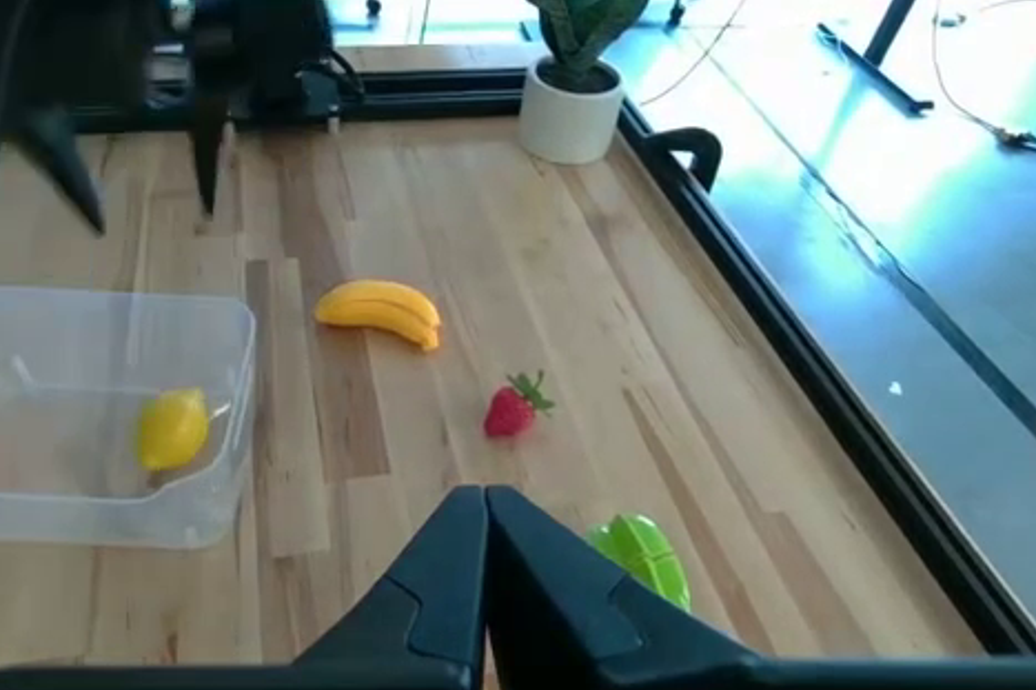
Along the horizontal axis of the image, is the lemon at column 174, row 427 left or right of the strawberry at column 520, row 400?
Left.
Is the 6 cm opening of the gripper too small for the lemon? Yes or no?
No.
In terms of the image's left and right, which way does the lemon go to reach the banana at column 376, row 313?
Right.
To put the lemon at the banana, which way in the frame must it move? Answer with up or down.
Up.
